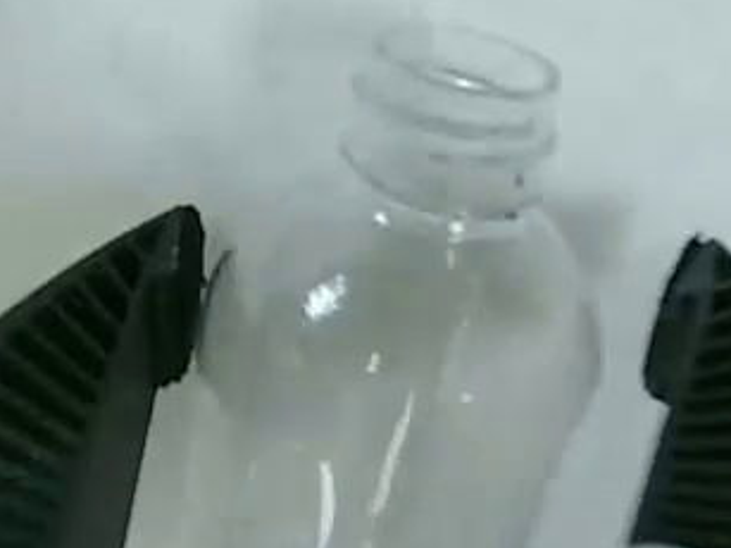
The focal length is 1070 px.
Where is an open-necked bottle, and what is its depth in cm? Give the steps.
Location: (401, 396)
Endpoints: (206, 363), (596, 378)
Size in the image = √((596 - 206)² + (378 - 363)²) = 390 px
Real size ≈ 4.9 cm
Depth = focal length · real size / size in the image = 1070 · 4.9 / 390 = 13.4 cm
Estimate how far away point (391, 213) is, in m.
0.128
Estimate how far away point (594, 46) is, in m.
0.122
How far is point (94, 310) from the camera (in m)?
0.113
